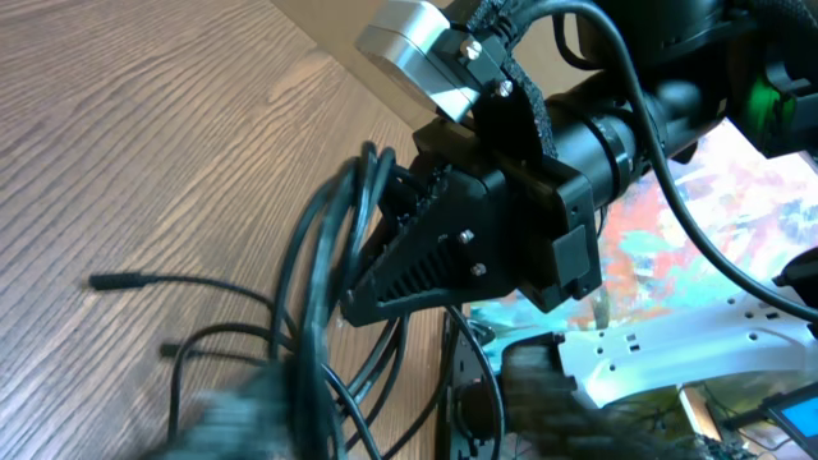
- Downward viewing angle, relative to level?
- 32°
